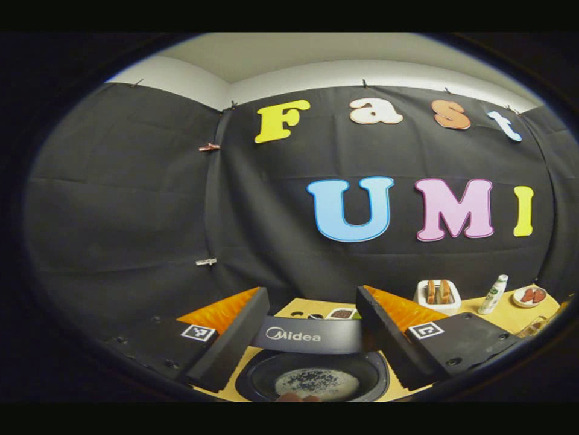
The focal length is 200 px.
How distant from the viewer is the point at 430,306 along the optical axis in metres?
0.367

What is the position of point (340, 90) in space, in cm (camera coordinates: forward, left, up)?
(73.2, -22.9, 71.8)

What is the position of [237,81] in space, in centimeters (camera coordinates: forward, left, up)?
(110.4, 44.1, 118.8)

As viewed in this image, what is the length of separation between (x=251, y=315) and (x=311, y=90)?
3.367 ft

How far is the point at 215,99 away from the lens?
3.605 feet

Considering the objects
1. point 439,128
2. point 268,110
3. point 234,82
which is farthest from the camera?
point 234,82

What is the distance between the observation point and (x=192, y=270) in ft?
2.778

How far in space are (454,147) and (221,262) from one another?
1273 mm

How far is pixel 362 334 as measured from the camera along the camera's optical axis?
0.109m

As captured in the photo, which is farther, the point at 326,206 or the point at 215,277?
the point at 215,277

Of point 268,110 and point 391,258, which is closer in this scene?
point 391,258

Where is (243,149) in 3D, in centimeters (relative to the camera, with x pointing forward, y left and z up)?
(89.7, 23.6, 38.6)

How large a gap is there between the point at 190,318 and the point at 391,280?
0.770m

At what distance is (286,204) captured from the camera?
2.678 ft

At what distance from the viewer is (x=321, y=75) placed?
83.1 cm

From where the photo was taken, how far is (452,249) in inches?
21.66

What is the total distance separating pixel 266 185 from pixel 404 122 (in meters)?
0.703

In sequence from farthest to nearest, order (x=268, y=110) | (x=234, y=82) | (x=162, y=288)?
(x=234, y=82), (x=268, y=110), (x=162, y=288)

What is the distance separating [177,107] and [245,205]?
747 millimetres

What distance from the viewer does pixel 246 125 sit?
35.15 inches

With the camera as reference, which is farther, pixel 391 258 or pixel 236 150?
pixel 236 150

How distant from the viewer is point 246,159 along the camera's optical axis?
0.887 metres

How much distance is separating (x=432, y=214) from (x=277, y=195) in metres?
0.652
